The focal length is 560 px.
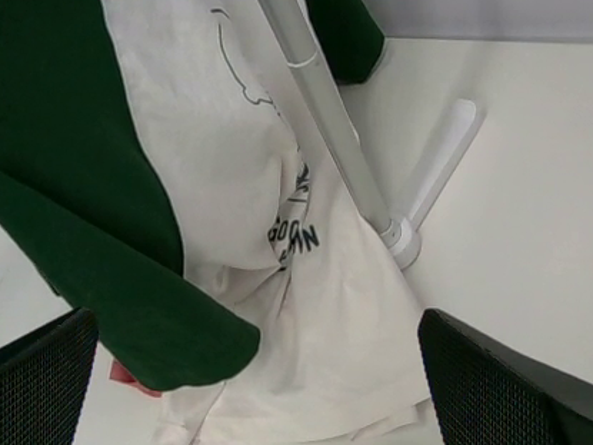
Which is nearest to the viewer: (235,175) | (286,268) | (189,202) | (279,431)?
(189,202)

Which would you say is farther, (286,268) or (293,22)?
(286,268)

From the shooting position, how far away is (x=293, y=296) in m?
0.54

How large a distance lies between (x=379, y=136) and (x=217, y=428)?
37.0cm

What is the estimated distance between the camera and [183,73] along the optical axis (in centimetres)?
38.7

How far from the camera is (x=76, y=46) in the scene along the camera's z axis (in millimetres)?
320

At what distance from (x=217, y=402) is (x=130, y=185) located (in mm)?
274

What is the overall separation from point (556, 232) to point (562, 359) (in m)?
0.12

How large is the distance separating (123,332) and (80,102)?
5.98 inches

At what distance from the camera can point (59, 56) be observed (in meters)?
0.31

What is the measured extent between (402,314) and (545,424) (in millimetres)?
414

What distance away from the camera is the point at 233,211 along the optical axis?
1.469 ft

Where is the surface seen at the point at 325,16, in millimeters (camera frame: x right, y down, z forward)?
(32, -233, 646)

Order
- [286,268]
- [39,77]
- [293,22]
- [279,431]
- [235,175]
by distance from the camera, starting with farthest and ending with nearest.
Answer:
1. [286,268]
2. [279,431]
3. [235,175]
4. [293,22]
5. [39,77]

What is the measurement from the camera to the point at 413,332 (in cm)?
48.5

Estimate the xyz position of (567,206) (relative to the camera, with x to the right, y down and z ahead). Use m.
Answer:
(0.254, -0.014, 0.537)

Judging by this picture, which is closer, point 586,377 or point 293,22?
point 293,22

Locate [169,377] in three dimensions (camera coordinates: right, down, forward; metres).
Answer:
(-0.096, 0.116, 0.412)

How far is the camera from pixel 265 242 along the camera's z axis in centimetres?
50.6

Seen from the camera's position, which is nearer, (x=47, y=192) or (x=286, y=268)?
(x=47, y=192)

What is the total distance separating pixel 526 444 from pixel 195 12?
0.38 metres

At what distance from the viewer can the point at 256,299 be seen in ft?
1.81

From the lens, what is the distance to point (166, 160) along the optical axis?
1.246 feet
